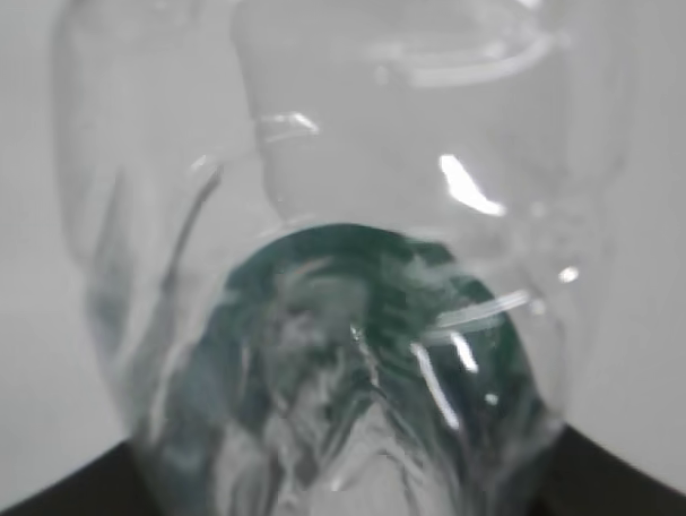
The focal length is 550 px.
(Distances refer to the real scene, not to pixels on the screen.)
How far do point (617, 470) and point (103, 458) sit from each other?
66 millimetres

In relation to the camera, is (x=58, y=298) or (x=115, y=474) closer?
(x=115, y=474)

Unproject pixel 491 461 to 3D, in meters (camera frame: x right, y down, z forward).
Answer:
(0.022, 0.031, 0.086)

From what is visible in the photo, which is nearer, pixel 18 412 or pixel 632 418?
pixel 18 412

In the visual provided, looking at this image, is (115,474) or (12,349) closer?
(115,474)

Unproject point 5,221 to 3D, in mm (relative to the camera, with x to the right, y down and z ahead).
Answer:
(-146, -16, 244)

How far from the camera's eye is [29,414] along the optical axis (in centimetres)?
23.6

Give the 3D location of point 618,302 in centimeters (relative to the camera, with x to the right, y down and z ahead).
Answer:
(18.1, 2.9, 36.6)

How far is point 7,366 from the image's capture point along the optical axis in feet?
0.757

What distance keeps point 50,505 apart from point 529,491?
2.16 inches

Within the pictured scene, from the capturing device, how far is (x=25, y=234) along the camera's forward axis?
0.252 meters

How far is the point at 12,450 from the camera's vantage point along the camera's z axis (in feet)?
0.738

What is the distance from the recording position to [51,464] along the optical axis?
0.238 m

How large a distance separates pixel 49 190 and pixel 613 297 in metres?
0.337

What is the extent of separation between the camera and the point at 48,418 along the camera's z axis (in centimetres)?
24.3

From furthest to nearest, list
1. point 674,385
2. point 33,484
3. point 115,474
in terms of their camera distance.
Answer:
1. point 674,385
2. point 33,484
3. point 115,474

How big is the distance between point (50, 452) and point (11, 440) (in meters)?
0.018

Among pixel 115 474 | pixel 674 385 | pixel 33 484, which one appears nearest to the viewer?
pixel 115 474

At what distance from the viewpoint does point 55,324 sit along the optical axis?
10.15 inches

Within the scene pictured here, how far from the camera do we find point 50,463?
238mm

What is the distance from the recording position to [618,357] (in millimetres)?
370
